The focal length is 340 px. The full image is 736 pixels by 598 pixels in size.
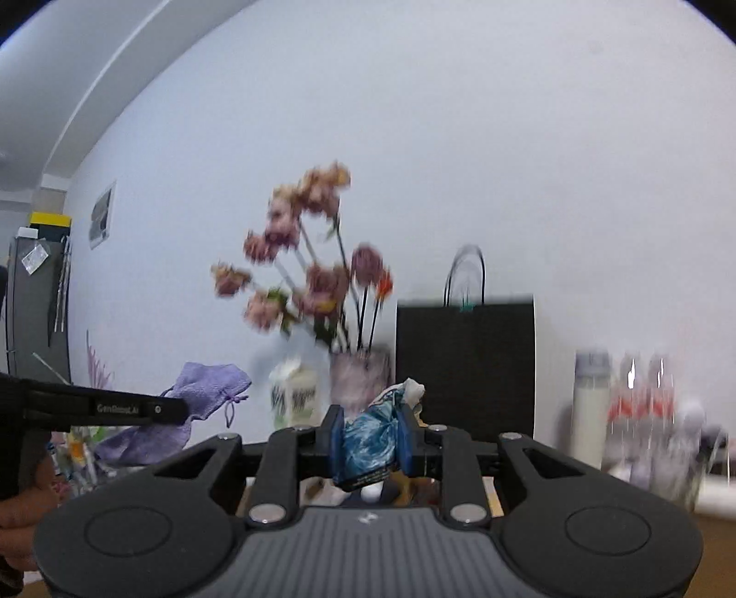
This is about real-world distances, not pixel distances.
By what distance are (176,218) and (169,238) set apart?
3.25 inches

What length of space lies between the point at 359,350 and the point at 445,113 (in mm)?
575

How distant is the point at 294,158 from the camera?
2.772 feet

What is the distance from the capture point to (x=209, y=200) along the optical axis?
1.00m

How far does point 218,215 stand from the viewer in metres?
0.98

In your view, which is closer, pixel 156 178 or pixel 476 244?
pixel 476 244

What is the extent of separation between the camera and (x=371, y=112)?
74.2 cm

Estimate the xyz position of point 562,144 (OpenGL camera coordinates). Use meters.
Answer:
(0.404, 0.393, -0.558)

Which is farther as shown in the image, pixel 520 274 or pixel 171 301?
pixel 171 301

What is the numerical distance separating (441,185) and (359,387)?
0.46 metres

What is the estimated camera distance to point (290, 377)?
613 millimetres

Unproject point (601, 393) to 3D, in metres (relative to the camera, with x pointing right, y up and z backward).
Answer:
(0.356, -0.095, -0.435)

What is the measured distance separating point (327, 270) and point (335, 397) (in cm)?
25.5

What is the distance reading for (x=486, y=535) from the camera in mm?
50

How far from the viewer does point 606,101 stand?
1.630 feet

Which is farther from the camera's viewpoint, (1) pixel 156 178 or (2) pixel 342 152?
(1) pixel 156 178

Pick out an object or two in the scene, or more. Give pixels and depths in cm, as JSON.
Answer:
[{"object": "blue wrapper", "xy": [370, 439], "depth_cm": 12.6}]

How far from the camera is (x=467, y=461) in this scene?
0.08 m
